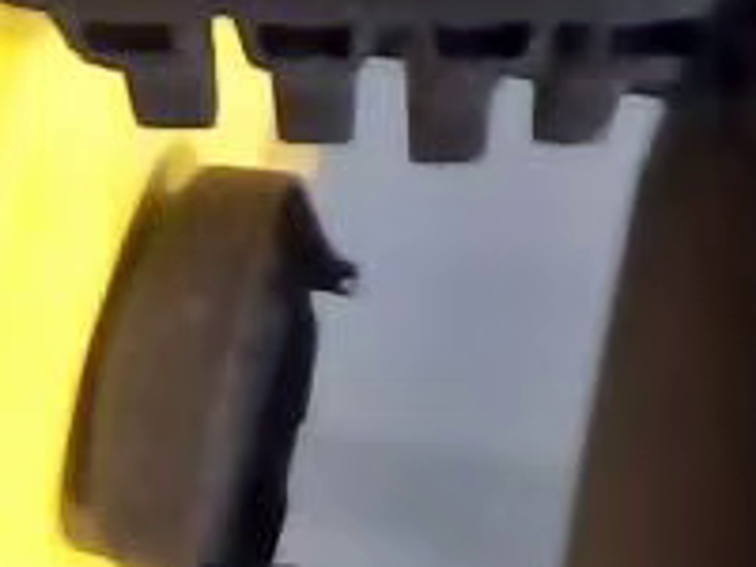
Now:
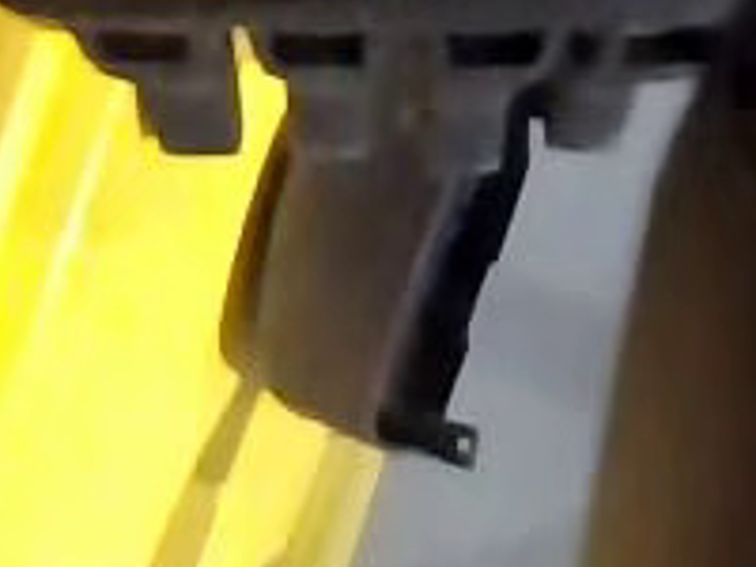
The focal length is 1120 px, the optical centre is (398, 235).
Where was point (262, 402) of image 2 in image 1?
out of view
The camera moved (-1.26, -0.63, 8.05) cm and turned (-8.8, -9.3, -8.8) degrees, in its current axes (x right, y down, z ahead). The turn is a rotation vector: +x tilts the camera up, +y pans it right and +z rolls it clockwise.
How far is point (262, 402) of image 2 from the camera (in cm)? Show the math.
Match in image 1: out of view, so can't triangulate
Depth by eye ≈ 32.1 cm
